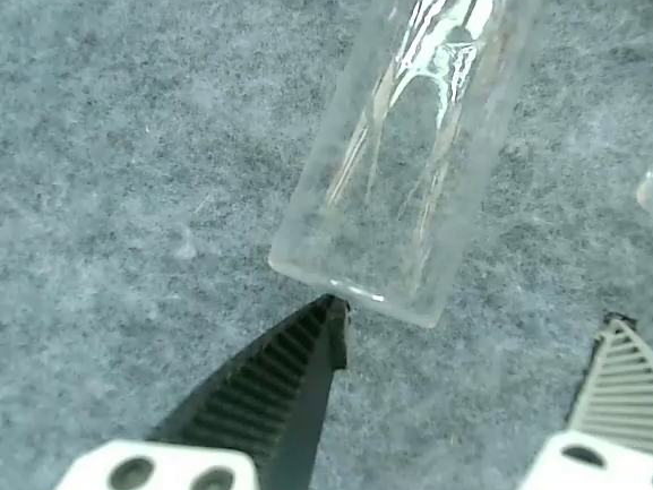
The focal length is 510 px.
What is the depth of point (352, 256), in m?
0.139
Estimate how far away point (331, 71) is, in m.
0.147
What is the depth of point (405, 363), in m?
0.135
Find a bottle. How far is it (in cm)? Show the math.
Pixel: (420, 127)
Opposite edges: (336, 87), (499, 153)
Size in pixels = √((499 - 336)² + (153 - 87)²) = 176 px
Actual size ≈ 5.0 cm
Depth = focal length · actual size / size in pixels = 510 · 5.0 / 176 = 14.5 cm
